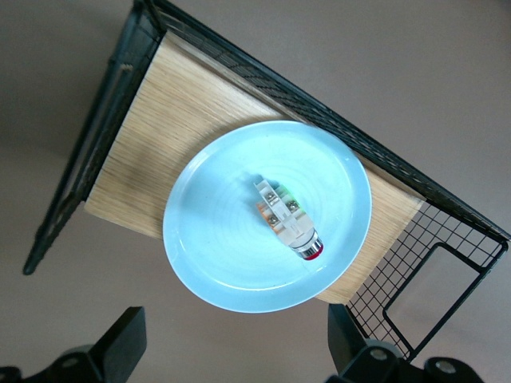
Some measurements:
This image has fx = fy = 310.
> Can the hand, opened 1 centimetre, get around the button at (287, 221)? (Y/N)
N
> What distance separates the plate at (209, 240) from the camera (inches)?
10.9 inches
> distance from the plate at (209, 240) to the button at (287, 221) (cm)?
7.6 centimetres
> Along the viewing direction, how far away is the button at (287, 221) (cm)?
24.8 centimetres
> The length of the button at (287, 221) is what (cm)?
8.2 centimetres
